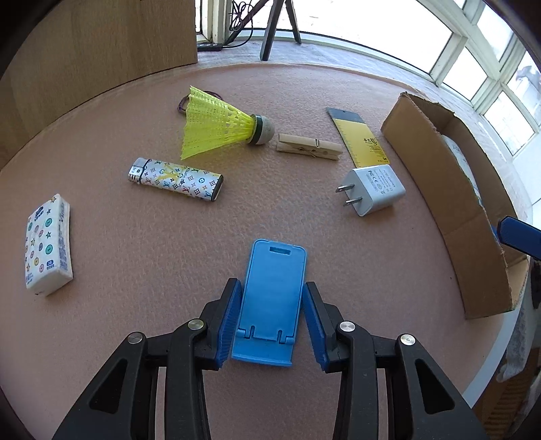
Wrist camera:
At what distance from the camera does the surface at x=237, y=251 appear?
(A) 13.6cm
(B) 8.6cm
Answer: (A) 13.6cm
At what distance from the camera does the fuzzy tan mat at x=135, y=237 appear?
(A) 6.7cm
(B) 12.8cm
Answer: (B) 12.8cm
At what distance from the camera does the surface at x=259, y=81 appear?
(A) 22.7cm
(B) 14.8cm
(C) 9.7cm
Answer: (A) 22.7cm
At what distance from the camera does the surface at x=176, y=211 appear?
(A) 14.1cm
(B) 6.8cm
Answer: (A) 14.1cm
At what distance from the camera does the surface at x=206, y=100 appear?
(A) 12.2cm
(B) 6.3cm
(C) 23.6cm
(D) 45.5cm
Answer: (A) 12.2cm
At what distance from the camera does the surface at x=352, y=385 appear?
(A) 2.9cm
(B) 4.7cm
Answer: (B) 4.7cm
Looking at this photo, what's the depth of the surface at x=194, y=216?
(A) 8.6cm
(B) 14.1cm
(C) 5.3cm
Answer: (B) 14.1cm
